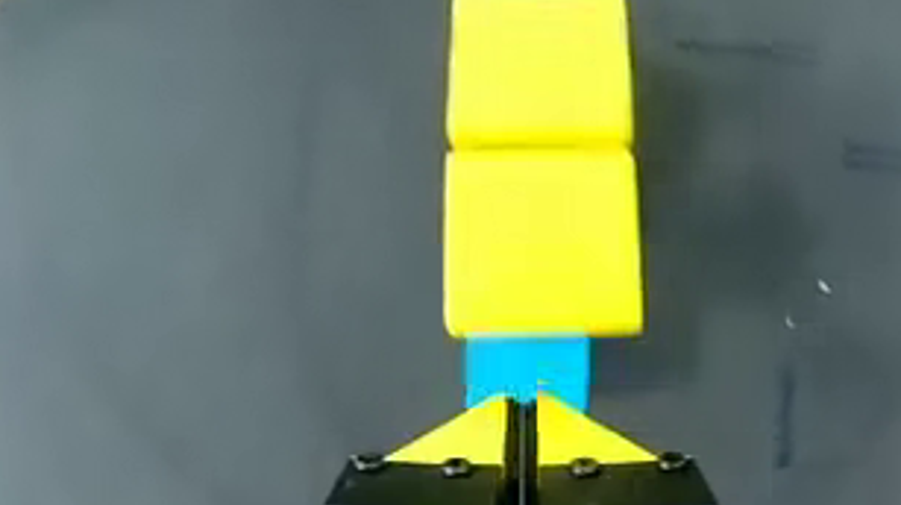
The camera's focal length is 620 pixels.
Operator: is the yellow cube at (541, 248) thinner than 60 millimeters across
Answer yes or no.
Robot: Yes.
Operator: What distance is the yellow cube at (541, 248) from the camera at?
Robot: 0.096 meters.
